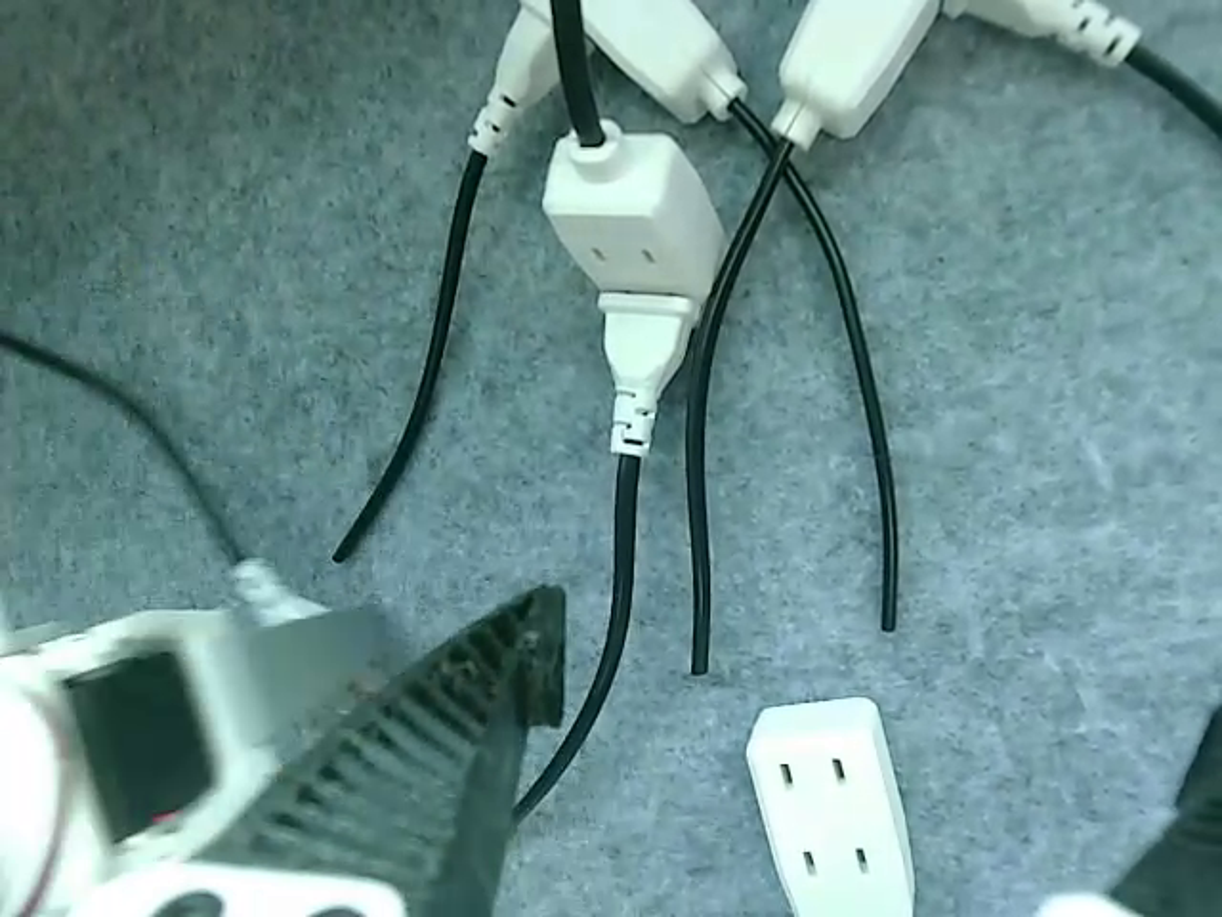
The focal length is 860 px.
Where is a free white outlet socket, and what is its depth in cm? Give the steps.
Location: (825, 803)
Endpoints: (766, 829), (900, 798)
Size in pixels = √((900 - 766)² + (829 - 798)²) = 138 px
True size ≈ 3.1 cm
Distance from the camera = focal length · true size / size in pixels = 860 · 3.1 / 138 = 19.3 cm
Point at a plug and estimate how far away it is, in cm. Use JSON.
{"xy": [644, 344], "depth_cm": 20.0}
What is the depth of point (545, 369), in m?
0.235
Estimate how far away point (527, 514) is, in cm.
24.0
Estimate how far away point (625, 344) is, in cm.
20.2
